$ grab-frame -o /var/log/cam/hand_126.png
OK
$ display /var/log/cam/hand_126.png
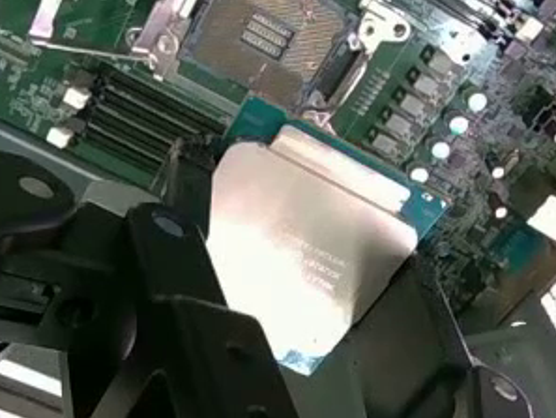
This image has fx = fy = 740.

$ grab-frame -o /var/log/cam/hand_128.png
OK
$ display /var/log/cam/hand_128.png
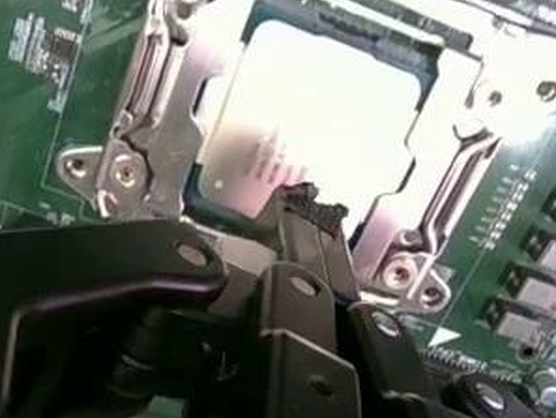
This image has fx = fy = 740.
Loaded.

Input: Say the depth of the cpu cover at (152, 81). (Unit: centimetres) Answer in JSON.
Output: {"estimate_cm": 16.4}
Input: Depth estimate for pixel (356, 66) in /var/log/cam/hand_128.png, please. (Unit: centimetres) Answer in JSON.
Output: {"estimate_cm": 16.2}
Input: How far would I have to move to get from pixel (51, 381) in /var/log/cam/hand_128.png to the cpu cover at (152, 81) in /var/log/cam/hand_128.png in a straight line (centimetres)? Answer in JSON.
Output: {"estimate_cm": 8.4}
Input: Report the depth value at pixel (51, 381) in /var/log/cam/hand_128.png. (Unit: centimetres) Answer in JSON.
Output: {"estimate_cm": 9.7}
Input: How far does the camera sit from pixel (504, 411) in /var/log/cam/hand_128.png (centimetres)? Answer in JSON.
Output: {"estimate_cm": 11.7}
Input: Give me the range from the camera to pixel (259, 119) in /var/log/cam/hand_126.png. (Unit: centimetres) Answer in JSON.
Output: {"estimate_cm": 15.6}
